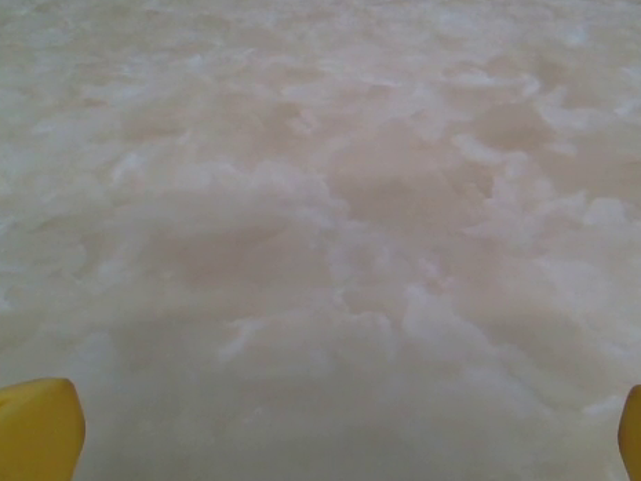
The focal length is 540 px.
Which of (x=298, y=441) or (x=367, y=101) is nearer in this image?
(x=298, y=441)

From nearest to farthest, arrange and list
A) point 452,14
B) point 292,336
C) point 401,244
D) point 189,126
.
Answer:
1. point 292,336
2. point 401,244
3. point 189,126
4. point 452,14

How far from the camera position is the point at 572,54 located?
0.959 ft

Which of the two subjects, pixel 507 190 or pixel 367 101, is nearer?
pixel 507 190

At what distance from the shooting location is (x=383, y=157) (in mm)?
242

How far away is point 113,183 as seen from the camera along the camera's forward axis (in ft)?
0.779

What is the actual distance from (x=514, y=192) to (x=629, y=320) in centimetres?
6.8

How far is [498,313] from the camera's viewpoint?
188 millimetres

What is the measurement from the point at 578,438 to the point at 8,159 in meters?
0.256

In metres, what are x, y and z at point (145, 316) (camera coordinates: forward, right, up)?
(0.194, -0.061, -0.026)

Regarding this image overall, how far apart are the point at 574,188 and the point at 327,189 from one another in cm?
10.5

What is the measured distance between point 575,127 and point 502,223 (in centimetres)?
7.7

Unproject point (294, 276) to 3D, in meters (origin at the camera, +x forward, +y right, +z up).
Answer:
(0.203, -0.009, -0.013)

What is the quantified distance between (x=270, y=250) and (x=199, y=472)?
0.270 feet

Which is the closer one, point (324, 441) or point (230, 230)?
point (324, 441)

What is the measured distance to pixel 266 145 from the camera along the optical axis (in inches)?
9.86

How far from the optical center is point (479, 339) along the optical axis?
0.182 m

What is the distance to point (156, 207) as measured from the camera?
0.228m

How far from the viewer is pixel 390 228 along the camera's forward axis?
0.215 metres

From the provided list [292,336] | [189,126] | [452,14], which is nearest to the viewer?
[292,336]

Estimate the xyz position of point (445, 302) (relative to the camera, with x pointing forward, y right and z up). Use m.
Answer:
(0.192, 0.045, -0.022)

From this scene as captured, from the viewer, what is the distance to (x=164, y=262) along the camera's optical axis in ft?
0.686

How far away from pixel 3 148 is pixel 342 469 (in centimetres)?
21.3
